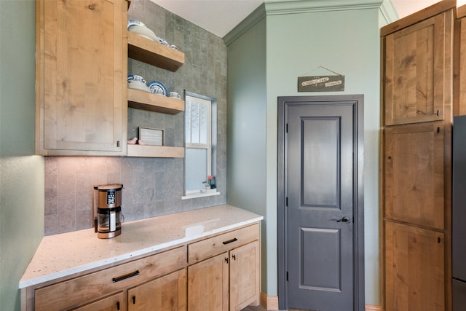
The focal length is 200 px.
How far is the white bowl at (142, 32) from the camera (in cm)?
172.4
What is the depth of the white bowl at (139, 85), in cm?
169.3
